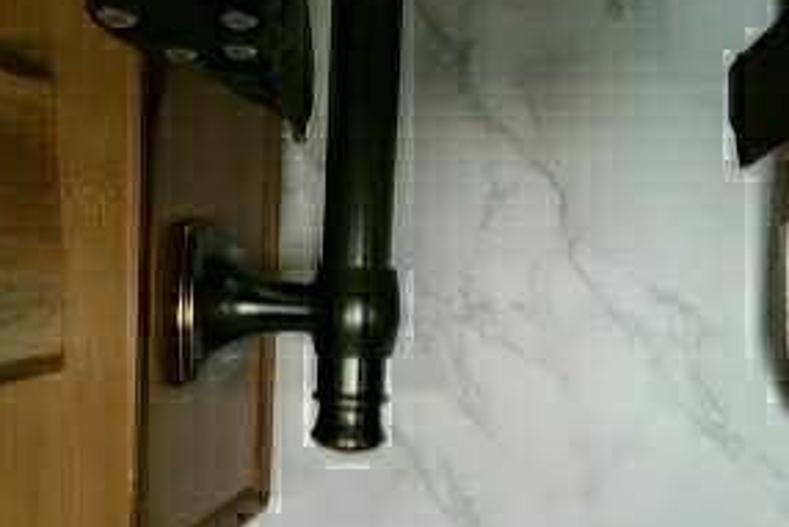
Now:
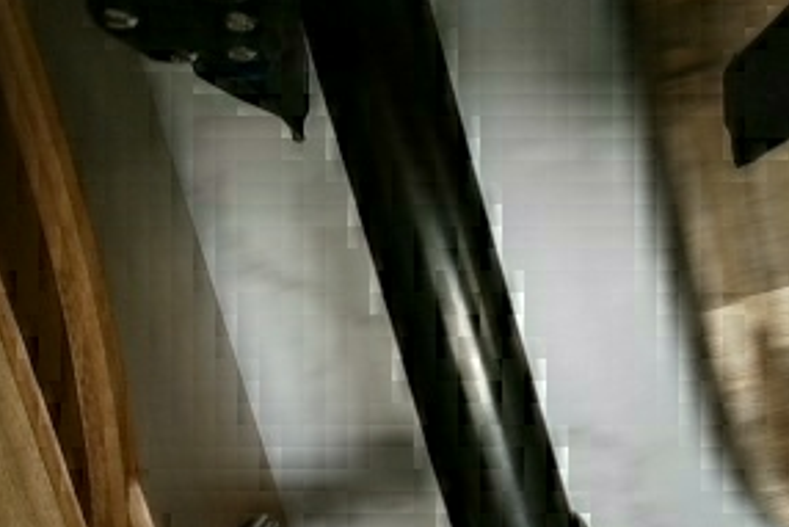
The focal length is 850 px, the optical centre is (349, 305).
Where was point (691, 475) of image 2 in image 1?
[737, 354]
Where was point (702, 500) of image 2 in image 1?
[740, 375]
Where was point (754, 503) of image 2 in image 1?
[780, 389]
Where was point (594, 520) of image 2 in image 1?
[655, 365]
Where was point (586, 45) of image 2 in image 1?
[756, 23]
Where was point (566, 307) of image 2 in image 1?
[683, 206]
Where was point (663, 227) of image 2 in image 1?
[773, 167]
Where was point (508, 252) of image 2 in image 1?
[653, 155]
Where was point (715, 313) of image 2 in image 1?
out of view
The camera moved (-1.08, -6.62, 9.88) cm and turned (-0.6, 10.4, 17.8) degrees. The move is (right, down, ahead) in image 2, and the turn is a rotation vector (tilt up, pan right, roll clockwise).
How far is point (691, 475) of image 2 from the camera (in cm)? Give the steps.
Match in image 1: (737, 354)
Lens distortion: small
With the camera's turn undone = (737, 354) rotated by (0.6, -10.4, -17.8) degrees = (561, 252)
Parallax in y = 252 - 475 = -223 px
Pixels from centre = 252 - 305 = -53 px
Depth = (focal length * move down - pixels from centre * move ahead) / parallax = (850 * (-6.62) - (-53) * 9.88) / (-223) = (-5627 - (-523.64)) / (-223) = -5103.36 / (-223) = 22.9 cm
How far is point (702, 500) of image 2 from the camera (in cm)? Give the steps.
Match in image 1: (740, 375)
Lens distortion: small
With the camera's turn undone = (740, 375) rotated by (0.6, -10.4, -17.8) degrees = (569, 270)
Parallax in y = 270 - 500 = -230 px
Pixels from centre = 270 - 305 = -35 px
Depth = (focal length * move down - pixels from centre * move ahead) / parallax = (850 * (-6.62) - (-35) * 9.88) / (-230) = (-5627 - (-345.8)) / (-230) = -5281.2 / (-230) = 23.0 cm
